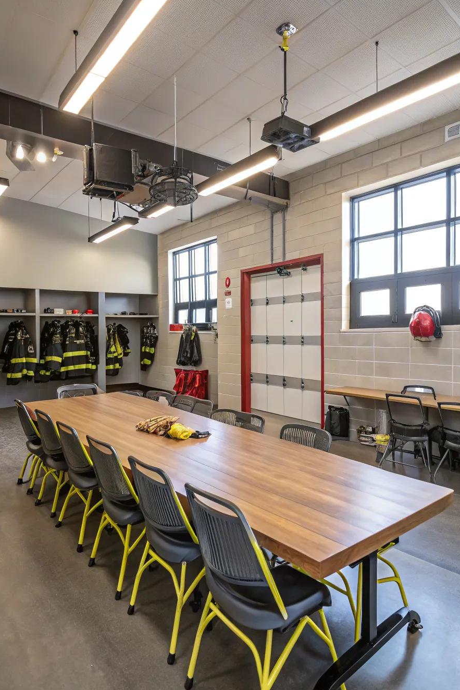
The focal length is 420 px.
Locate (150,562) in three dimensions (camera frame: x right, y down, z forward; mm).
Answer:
(-437, 1198, 2338)

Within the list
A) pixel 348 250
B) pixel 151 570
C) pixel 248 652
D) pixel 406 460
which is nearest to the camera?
pixel 248 652

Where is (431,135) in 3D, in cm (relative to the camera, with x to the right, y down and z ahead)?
(227, -236, 470)

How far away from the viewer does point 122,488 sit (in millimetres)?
2470

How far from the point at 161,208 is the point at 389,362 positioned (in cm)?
337

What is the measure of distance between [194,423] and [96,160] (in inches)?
97.2

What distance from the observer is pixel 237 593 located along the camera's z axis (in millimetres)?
1683

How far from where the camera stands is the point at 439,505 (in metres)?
1.92

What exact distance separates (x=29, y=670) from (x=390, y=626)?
169 centimetres

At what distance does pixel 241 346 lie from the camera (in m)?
7.27

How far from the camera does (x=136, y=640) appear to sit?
6.85ft

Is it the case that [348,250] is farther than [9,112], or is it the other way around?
[348,250]

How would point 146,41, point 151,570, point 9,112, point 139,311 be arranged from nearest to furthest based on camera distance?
point 151,570 → point 146,41 → point 9,112 → point 139,311

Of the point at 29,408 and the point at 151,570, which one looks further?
the point at 29,408

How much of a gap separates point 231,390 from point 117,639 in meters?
5.55

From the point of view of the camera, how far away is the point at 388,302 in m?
5.34

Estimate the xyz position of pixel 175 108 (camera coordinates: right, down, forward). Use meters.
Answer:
(-0.58, -2.53, 4.47)

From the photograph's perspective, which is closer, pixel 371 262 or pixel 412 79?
pixel 412 79

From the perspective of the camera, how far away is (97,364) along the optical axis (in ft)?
28.5

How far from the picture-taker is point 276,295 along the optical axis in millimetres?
6832

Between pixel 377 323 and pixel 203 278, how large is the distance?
4.06m

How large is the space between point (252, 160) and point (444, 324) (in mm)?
2834

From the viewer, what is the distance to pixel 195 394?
8053 mm
